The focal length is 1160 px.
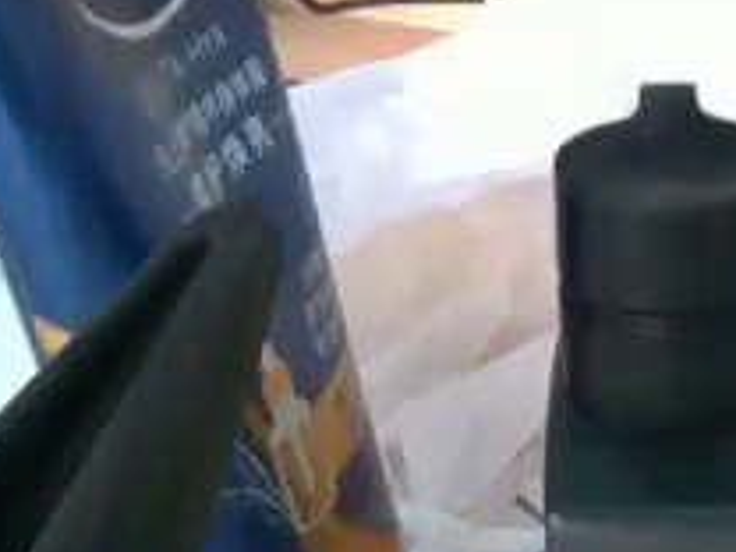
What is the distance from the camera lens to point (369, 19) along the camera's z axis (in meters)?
0.598

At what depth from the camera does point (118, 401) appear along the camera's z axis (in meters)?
0.098

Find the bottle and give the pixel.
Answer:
(674,521)

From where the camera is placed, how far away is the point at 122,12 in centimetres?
15.8

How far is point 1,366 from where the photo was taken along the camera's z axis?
21.0 centimetres

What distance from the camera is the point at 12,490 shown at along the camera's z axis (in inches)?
3.58

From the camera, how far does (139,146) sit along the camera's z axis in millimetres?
162

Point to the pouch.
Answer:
(129, 238)

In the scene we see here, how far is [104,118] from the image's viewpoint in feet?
0.517
